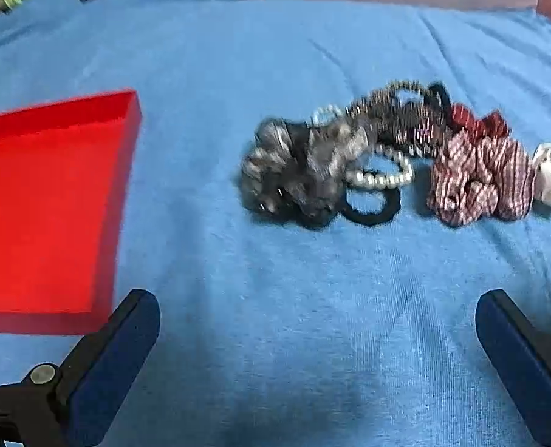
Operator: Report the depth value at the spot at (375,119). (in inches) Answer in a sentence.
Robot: It's 11.8 in away.
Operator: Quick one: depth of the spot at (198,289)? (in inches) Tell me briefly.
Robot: 9.5 in, roughly.
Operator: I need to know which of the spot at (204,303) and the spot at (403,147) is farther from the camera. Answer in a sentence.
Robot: I'd go with the spot at (403,147).
